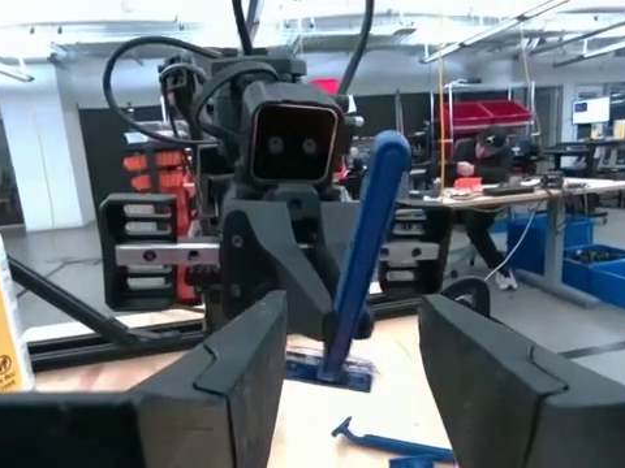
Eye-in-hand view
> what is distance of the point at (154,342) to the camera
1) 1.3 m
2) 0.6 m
2
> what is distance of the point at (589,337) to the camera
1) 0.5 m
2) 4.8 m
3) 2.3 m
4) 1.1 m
3
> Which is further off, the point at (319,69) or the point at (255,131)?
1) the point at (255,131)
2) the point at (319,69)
2
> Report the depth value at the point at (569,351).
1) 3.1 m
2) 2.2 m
2
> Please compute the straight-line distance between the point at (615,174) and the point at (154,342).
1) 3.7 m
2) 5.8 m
2
